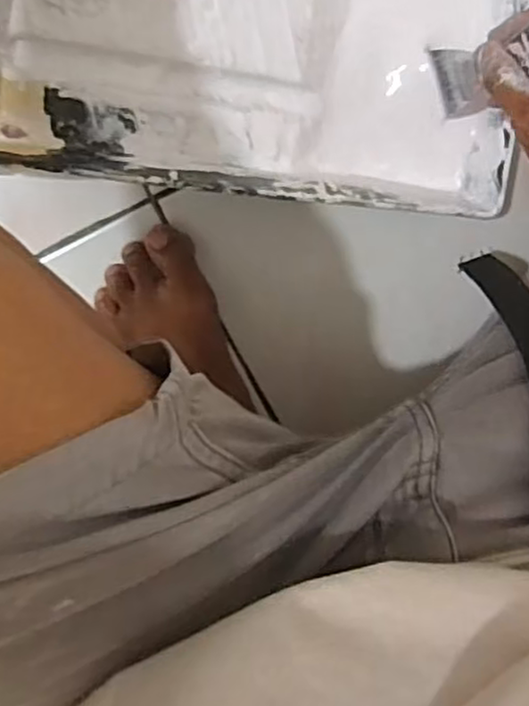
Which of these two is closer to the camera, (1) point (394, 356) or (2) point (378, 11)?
(2) point (378, 11)

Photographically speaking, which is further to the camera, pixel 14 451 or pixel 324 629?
pixel 324 629

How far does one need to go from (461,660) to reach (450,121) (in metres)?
0.334

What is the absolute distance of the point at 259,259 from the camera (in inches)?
20.93

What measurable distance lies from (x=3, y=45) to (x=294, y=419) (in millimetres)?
331

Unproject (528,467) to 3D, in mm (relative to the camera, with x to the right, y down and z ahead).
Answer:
(129, 53, 341)

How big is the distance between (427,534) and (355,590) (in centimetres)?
5.9

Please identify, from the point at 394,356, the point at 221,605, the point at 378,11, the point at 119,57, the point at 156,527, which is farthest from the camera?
the point at 394,356

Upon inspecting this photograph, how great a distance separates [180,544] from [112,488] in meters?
0.040

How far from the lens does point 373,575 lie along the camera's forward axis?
0.286 meters

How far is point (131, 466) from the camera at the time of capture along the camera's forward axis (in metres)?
0.244

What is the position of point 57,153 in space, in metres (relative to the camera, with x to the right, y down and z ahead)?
(-0.116, -0.114, 0.388)

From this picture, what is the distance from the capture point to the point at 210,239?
524 millimetres

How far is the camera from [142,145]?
40.9 centimetres

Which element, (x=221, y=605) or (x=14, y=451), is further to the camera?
(x=221, y=605)

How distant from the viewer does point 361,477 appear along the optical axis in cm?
32.9

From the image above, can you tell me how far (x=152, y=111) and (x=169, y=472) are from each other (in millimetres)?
237

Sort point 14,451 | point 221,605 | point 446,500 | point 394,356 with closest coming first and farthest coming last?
point 14,451 → point 221,605 → point 446,500 → point 394,356

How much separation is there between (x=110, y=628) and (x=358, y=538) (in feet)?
0.376

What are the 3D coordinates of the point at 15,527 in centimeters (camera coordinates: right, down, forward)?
(-6.7, 4.5, 21.2)

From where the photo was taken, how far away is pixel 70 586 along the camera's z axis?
0.240m

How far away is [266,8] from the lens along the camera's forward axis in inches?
15.78

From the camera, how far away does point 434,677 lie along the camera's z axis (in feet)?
0.887
